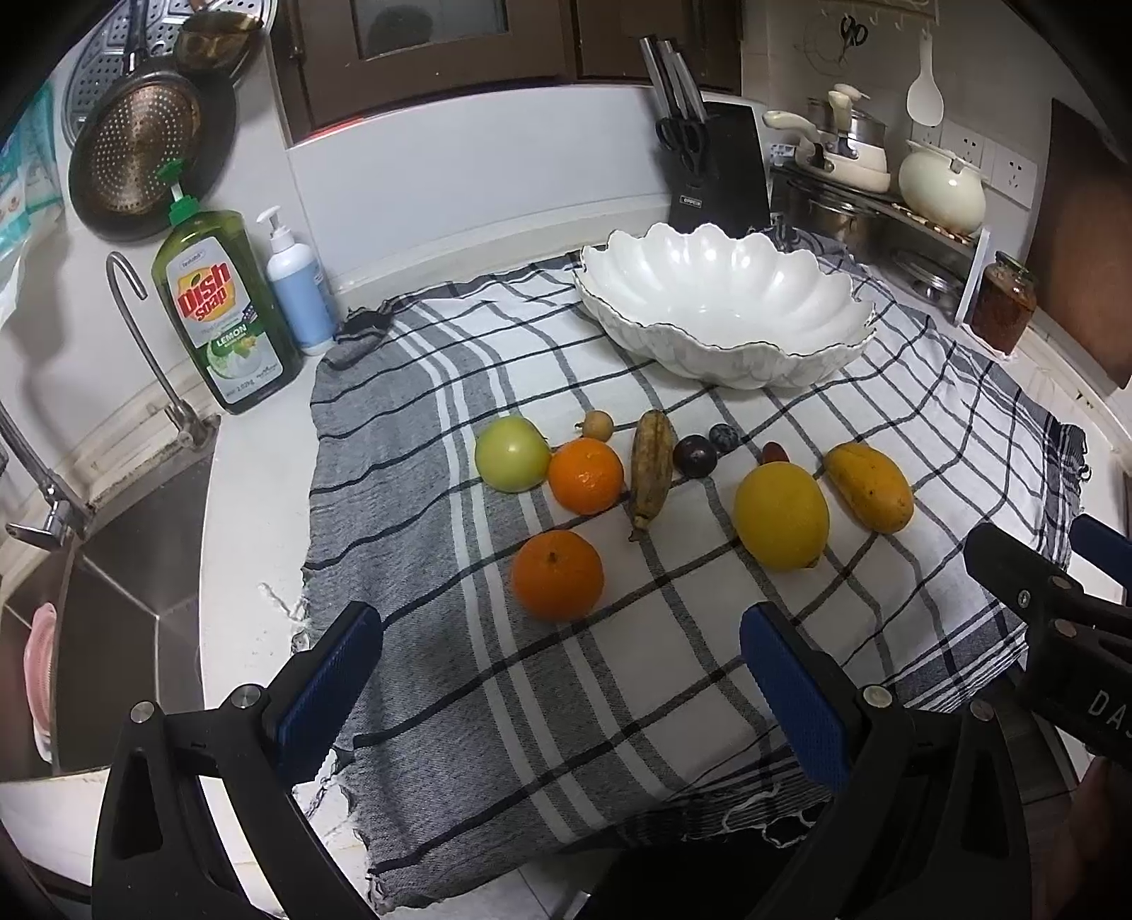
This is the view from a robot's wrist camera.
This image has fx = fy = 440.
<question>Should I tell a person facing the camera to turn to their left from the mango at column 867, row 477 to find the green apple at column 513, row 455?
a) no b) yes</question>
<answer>a</answer>
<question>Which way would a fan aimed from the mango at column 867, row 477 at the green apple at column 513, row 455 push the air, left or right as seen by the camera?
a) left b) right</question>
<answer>a</answer>
